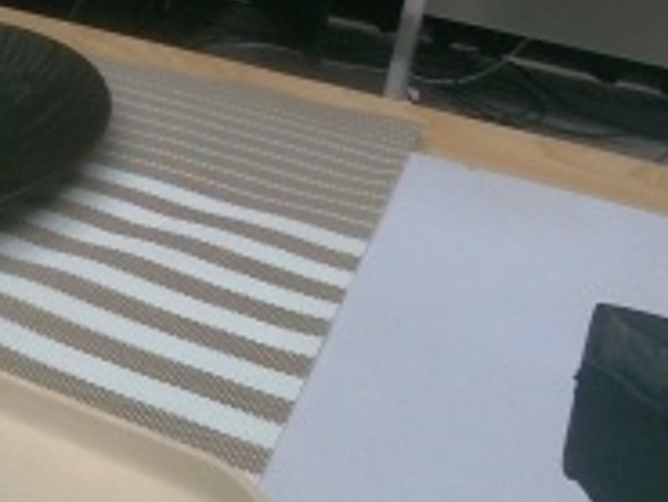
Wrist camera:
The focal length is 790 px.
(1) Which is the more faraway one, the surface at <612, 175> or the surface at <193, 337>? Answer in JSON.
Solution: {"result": "surface at <612, 175>"}
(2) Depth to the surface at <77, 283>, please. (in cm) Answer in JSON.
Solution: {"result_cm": 29.0}
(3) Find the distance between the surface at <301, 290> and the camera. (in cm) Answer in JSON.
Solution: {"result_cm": 31.1}
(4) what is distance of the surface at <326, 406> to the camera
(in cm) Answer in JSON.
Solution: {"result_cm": 26.4}
